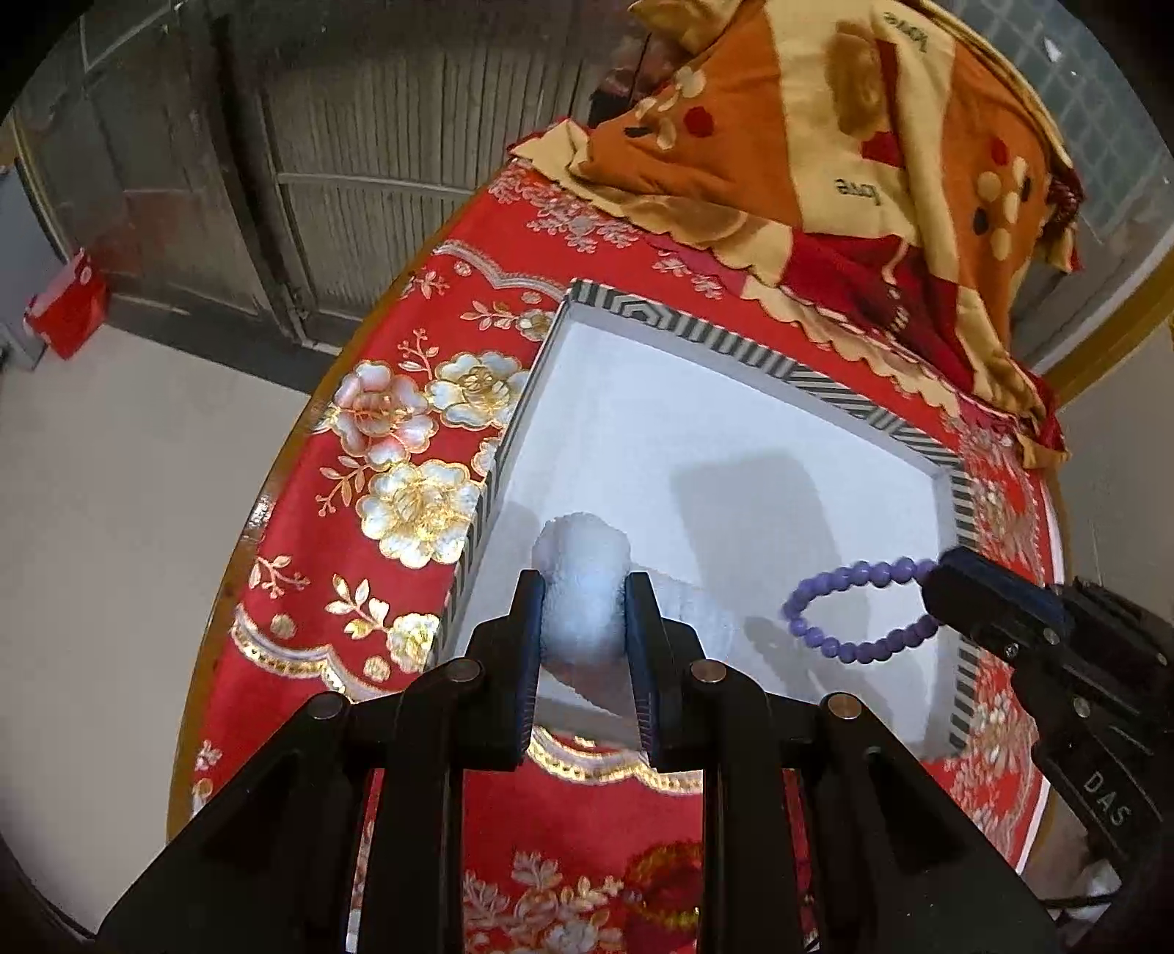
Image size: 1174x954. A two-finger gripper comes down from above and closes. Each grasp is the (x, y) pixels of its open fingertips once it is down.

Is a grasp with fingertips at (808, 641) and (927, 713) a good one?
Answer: No

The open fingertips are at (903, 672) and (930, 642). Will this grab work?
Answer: No

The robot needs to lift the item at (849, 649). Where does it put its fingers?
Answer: [[873, 631], [919, 583]]

